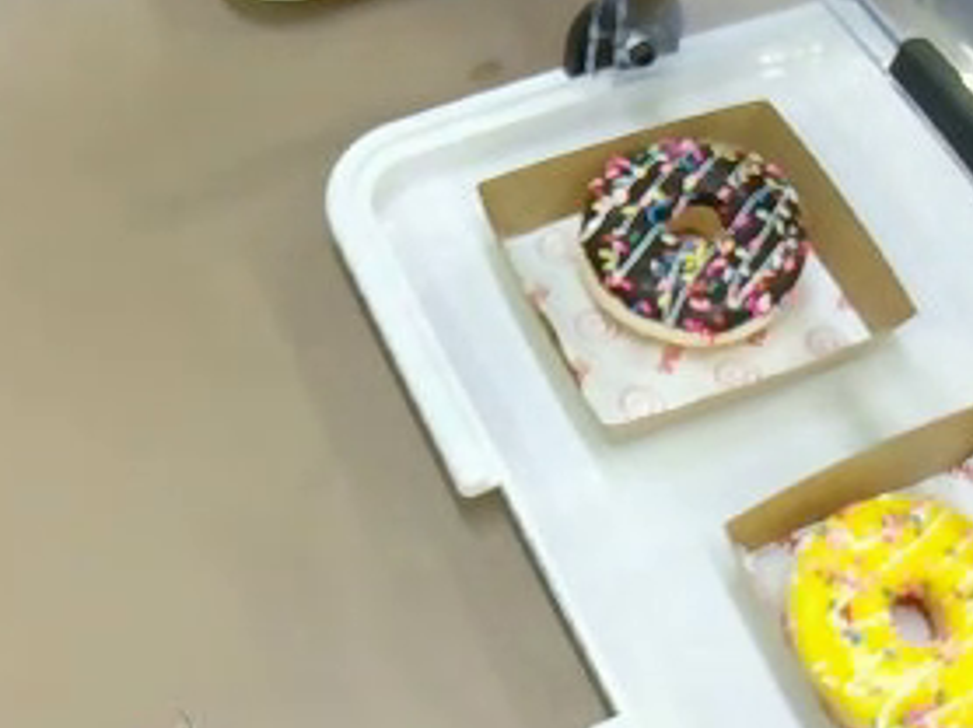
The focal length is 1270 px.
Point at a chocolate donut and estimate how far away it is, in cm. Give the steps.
Pixel: (694, 229)
Edges: (582, 219), (801, 266)
Span in the image = sqrt((801 - 582)**2 + (266 - 219)**2) = 224 px
Real span ~ 9.0 cm
Distance from the camera = focal length * real span / span in the image = 1270 * 9.0 / 224 = 51.0 cm
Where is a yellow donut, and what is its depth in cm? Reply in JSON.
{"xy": [880, 558], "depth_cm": 43.3}
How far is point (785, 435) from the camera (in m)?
0.491
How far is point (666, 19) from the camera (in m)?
0.542
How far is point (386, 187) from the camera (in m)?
0.536
